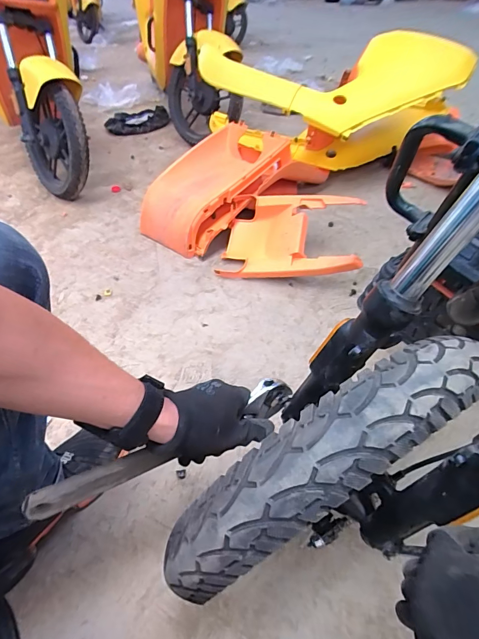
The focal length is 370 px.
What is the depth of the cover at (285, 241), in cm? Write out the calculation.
Opposite edges: (215, 270), (359, 269)
Actual size: about 37.1 cm
Size in pixels = sqrt((359 - 215)^2 + (270 - 269)^2) = 144 px
Depth = focal length * actual size / size in pixels = 370 * 37.1 / 144 = 95.3 cm
